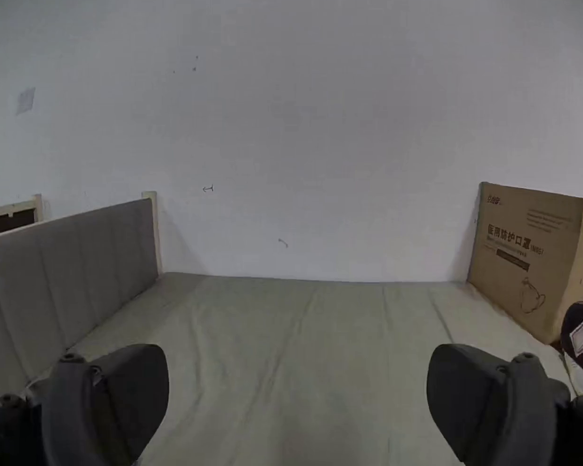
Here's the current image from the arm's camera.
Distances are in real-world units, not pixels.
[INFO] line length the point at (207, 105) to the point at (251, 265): 724 millimeters
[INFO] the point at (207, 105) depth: 1026 millimeters
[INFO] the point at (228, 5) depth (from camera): 906 millimeters
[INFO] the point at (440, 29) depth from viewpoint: 881 millimeters
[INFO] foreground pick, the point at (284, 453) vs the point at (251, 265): the point at (284, 453)
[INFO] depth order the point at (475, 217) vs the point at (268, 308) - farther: the point at (475, 217)
